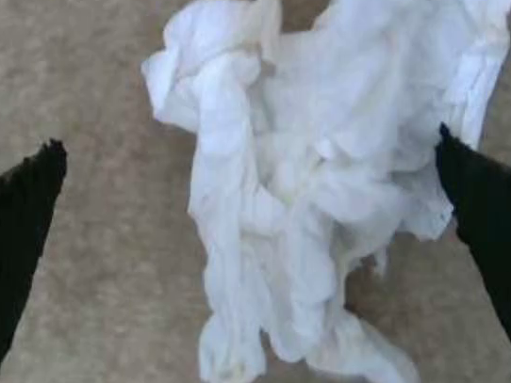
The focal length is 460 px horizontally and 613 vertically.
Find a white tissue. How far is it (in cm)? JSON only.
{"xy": [315, 122], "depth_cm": 11.2}
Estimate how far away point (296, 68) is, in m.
0.113
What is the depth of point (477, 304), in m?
0.122
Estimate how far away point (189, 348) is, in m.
0.140
